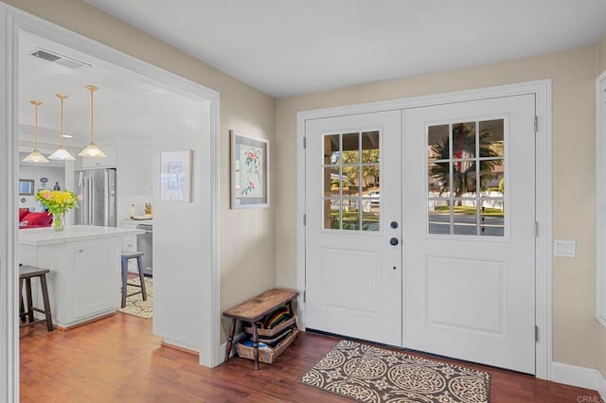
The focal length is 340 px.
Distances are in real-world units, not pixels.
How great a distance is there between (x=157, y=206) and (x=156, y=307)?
0.95 metres

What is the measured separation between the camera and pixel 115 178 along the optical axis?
649 cm

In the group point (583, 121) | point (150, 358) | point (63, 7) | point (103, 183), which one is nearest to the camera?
point (63, 7)

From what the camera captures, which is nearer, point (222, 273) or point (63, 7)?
point (63, 7)

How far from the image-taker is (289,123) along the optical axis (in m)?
3.58

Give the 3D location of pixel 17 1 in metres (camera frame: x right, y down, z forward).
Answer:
(-1.32, -0.93, 1.59)

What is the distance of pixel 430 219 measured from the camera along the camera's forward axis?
2941 millimetres

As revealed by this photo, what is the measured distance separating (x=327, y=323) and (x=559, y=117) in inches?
102

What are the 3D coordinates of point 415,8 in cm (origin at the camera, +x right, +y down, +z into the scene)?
(63, -108, 194)

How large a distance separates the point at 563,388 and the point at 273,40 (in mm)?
3158

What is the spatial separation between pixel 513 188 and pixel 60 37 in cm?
308

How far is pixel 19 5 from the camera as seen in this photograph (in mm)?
1601

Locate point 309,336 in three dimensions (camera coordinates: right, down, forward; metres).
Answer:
(0.06, 1.32, 3.38)

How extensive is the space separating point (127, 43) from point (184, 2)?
494mm

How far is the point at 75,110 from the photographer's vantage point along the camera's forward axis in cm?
453

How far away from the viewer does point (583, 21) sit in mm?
2061

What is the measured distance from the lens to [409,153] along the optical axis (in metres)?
3.00

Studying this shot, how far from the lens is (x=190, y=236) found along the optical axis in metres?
3.03

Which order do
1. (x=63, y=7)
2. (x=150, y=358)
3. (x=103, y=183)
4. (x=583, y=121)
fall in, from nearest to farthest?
(x=63, y=7), (x=583, y=121), (x=150, y=358), (x=103, y=183)

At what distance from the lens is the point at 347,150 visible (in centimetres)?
330

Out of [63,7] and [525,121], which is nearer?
[63,7]

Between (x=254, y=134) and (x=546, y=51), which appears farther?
(x=254, y=134)

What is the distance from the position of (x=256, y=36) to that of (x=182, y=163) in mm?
1300
